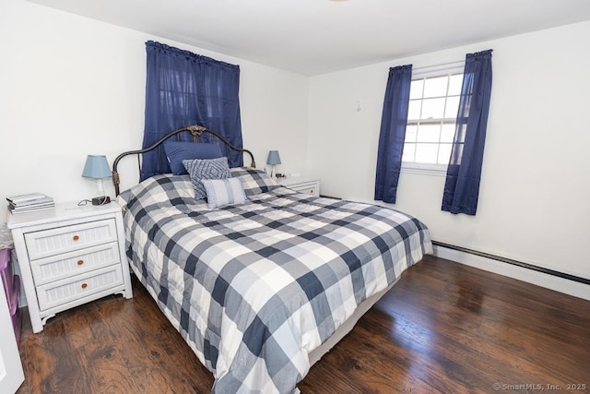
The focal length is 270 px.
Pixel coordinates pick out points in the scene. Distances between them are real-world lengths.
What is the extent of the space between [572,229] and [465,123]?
1321 mm

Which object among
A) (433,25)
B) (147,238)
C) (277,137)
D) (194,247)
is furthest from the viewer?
(277,137)

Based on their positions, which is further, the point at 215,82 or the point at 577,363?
the point at 215,82

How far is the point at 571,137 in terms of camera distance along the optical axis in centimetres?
231

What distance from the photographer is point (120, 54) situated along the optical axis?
2.40 metres

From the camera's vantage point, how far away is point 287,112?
394cm

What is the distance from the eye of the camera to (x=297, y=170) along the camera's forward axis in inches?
168

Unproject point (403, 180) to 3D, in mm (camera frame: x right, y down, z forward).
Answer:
(1356, -208, 3346)

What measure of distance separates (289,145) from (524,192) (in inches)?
111

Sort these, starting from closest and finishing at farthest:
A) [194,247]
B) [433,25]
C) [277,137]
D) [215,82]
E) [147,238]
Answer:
[194,247], [147,238], [433,25], [215,82], [277,137]

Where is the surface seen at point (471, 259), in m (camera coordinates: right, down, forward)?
(1.89, 0.67, 2.86)

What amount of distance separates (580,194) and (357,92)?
251 cm

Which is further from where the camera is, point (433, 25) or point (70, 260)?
point (433, 25)

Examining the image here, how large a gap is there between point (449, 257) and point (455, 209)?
0.56 metres

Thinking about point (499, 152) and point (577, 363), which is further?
point (499, 152)

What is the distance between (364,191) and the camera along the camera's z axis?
374cm

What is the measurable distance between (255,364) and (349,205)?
1606mm

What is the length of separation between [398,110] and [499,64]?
0.98 m

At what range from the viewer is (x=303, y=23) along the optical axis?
225 cm

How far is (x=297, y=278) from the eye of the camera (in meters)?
1.23

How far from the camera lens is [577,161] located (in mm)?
2297

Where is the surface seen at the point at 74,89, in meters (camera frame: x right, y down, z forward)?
(-1.82, -0.88, 2.21)

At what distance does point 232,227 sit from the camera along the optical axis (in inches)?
71.9
